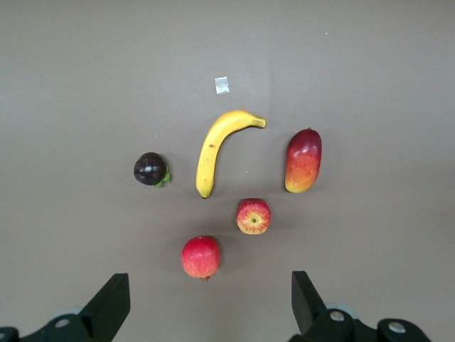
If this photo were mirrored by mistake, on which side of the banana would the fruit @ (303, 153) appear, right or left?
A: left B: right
A
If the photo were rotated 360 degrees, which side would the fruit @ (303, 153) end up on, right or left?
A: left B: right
B
